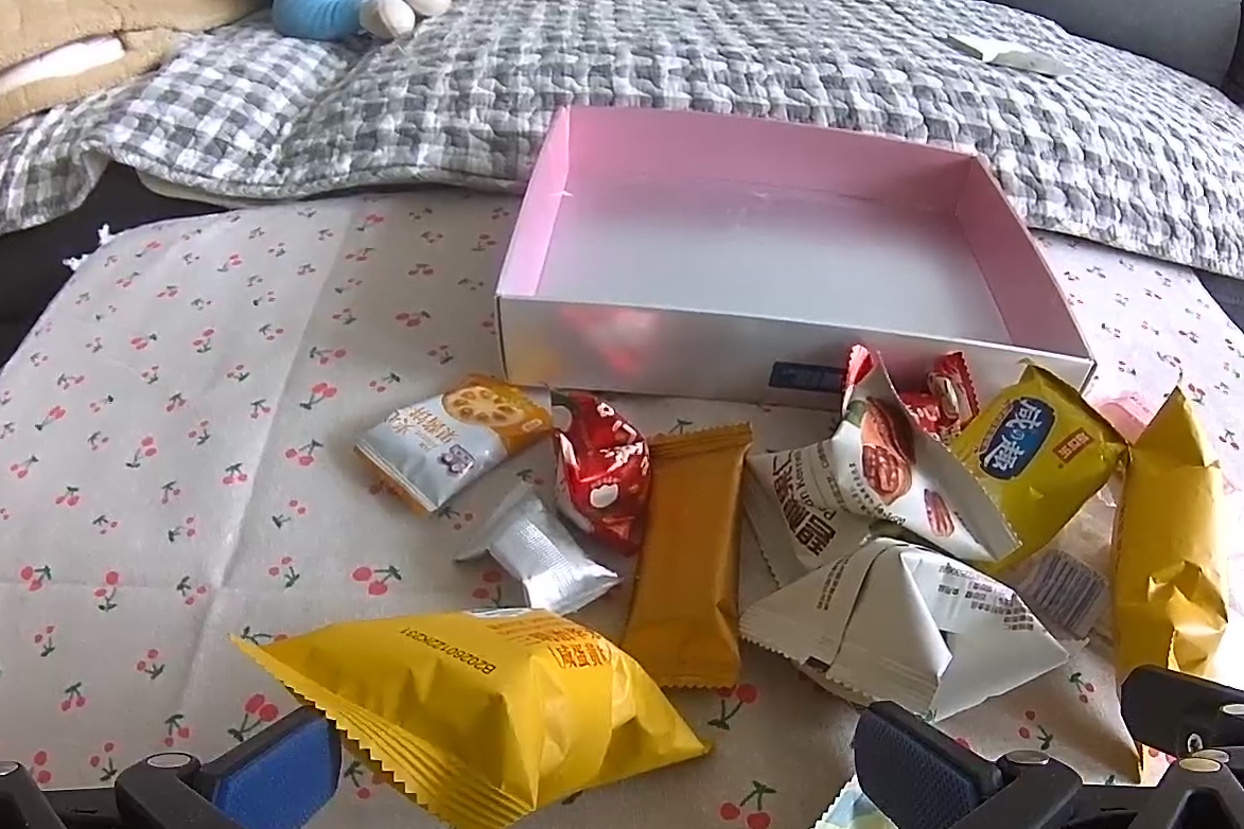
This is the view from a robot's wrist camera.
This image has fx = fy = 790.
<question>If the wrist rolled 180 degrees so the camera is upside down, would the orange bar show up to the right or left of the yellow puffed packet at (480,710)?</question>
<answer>left</answer>
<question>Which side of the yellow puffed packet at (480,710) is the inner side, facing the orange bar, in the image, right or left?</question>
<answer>right</answer>
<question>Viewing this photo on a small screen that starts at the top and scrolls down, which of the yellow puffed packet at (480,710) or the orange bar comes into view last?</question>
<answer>the yellow puffed packet</answer>
